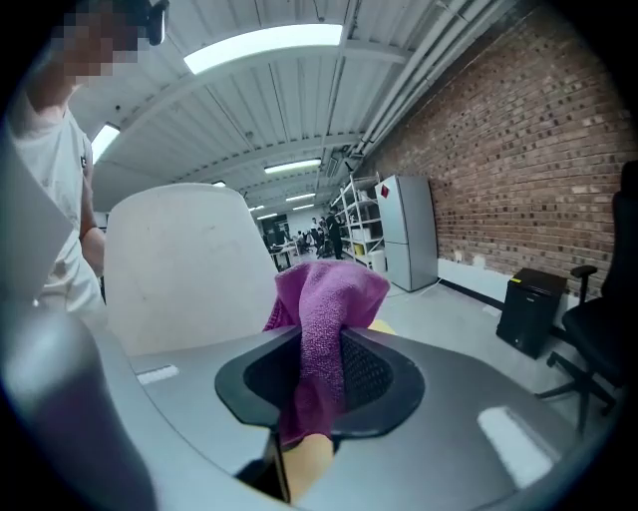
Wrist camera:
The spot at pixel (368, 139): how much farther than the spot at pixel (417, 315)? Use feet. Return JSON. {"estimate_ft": 3.2}
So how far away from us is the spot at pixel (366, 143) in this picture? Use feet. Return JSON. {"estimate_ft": 8.0}
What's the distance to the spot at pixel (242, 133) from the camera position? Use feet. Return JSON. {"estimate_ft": 6.3}
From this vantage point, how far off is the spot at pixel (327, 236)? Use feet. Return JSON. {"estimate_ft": 14.2}
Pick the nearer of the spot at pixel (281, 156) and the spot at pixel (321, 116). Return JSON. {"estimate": "spot at pixel (321, 116)"}
